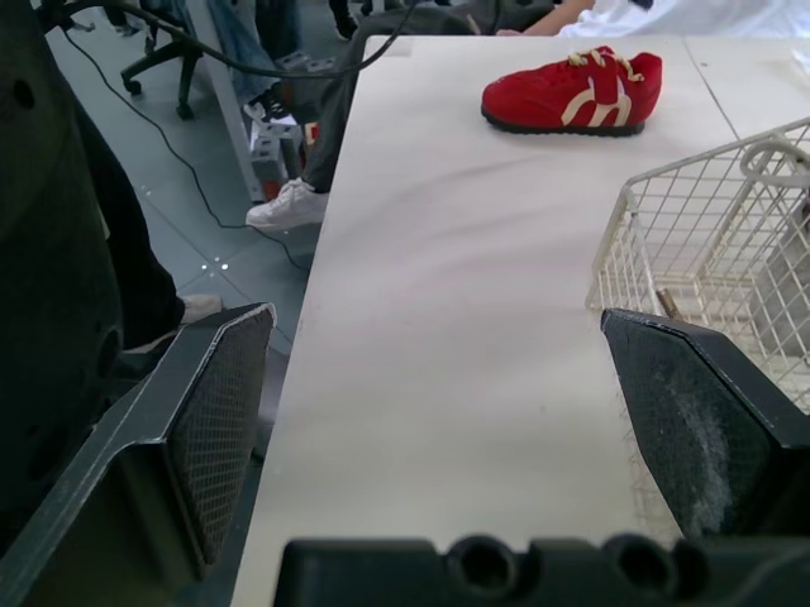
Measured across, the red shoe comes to 2.6 inches.
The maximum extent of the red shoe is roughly 6.2 inches.
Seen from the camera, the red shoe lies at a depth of 17.6 inches.
